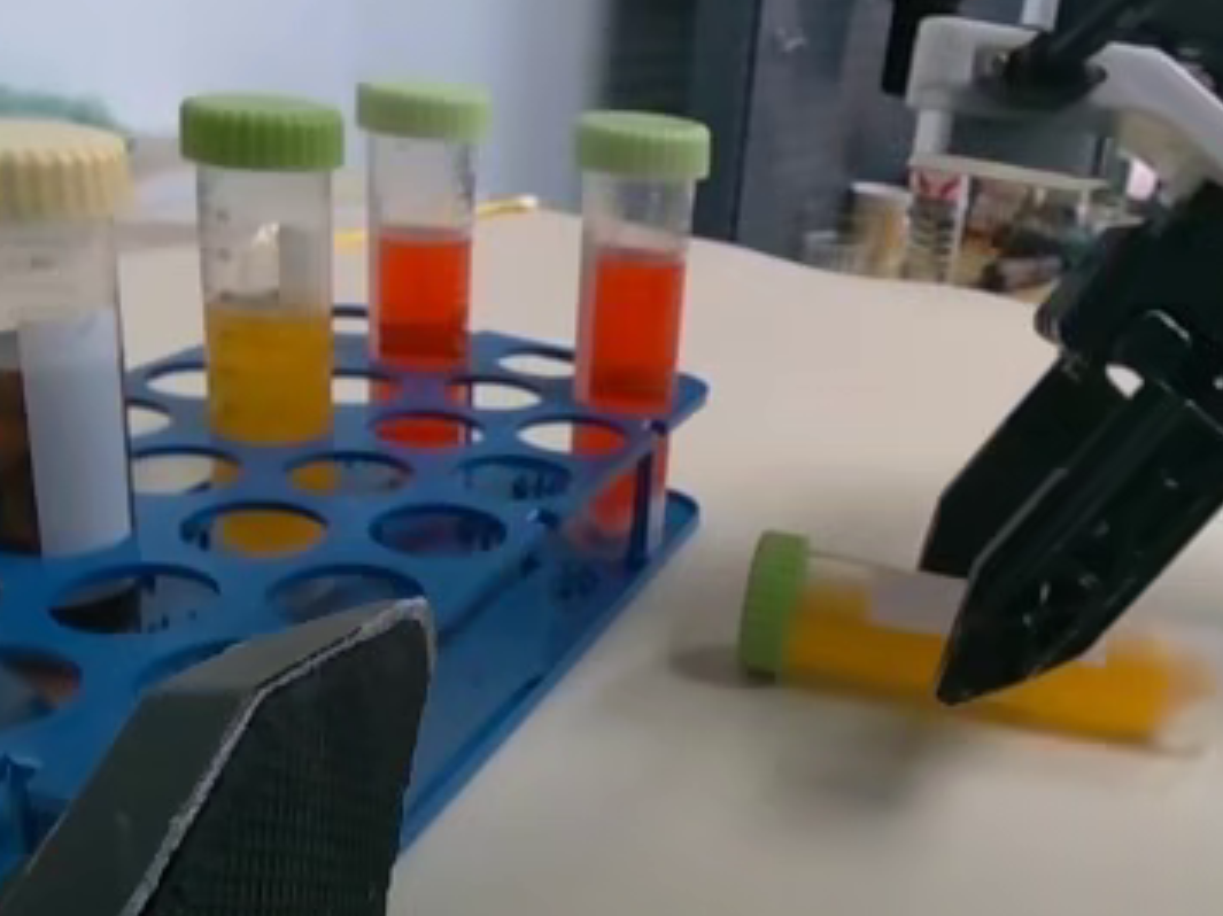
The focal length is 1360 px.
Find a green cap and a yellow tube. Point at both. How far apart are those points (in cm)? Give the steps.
Green cap: pixel (229, 129), depth ≈ 28.4 cm
Yellow tube: pixel (838, 625), depth ≈ 31.8 cm
Gap in the image plane ≈ 16.8 cm
Depth gap = 31.8 - 28.4 = 3.4 cm
Straight-line distance = √(gap in the image plane² + depth gap²) = √(16.8² + 3.4²) = 17.1 cm
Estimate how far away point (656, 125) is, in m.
0.35
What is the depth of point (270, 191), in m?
0.29
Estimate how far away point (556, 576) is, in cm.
32.7
